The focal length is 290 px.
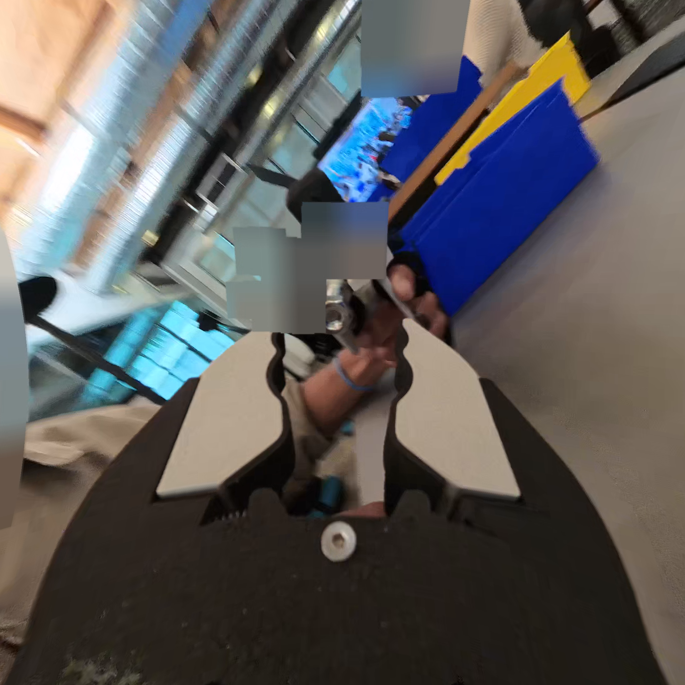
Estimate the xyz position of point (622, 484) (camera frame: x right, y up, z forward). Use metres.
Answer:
(0.128, -0.065, 0.132)

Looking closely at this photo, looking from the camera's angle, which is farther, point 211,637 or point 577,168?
point 577,168

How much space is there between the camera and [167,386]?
464.0cm

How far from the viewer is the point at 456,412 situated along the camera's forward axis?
7.9 cm

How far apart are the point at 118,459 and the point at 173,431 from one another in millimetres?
12

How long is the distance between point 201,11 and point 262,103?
214.4cm

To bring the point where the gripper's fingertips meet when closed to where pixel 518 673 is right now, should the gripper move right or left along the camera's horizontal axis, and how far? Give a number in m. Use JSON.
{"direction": "right", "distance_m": 0.023}

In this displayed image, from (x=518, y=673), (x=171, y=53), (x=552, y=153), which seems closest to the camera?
(x=518, y=673)

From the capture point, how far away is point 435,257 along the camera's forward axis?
1.141 feet

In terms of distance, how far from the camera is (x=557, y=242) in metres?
0.301

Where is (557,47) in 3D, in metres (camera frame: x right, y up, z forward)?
(0.392, 0.537, 0.523)

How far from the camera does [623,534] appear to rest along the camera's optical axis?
0.396ft

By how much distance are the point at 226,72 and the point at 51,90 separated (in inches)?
53.92

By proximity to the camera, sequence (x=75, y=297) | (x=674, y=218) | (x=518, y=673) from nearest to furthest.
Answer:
(x=518, y=673), (x=674, y=218), (x=75, y=297)

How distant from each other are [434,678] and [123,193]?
4.556m

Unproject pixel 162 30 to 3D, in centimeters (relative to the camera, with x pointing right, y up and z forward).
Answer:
(-125.8, 218.2, 201.2)

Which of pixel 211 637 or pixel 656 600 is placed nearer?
pixel 211 637

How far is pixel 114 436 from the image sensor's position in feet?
1.063

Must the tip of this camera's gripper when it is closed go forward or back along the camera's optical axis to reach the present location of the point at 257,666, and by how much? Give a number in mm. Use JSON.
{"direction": "back", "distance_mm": 106}

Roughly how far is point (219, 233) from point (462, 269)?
544.5cm

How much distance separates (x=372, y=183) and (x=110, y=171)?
8.758 ft

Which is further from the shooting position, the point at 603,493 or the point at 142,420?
the point at 142,420

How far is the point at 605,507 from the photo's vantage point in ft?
0.429

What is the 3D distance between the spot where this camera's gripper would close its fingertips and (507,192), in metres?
0.317

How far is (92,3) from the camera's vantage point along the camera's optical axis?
6.975 ft

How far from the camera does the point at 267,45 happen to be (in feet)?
9.162

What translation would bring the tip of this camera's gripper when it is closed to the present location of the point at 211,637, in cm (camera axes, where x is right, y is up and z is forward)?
(-1.8, -5.0, -10.4)
